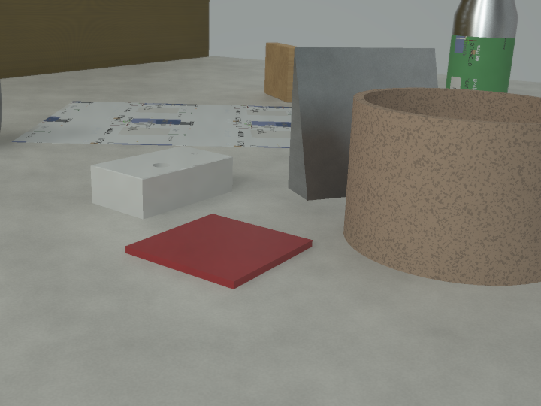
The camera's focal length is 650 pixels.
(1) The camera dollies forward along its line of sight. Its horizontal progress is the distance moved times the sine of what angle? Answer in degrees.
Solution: 73 deg.
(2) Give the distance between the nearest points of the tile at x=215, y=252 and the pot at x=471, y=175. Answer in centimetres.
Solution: 1.9 cm.
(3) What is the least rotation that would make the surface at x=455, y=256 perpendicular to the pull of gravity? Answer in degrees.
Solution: 90 deg.
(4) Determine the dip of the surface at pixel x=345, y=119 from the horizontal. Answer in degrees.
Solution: 72 deg.
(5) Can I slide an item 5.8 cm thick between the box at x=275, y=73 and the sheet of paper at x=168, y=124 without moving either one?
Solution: No.
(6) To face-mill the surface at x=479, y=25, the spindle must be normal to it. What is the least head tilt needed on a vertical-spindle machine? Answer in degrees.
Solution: 90 deg.
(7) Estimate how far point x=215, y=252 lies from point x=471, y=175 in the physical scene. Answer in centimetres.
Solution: 11.3 cm.
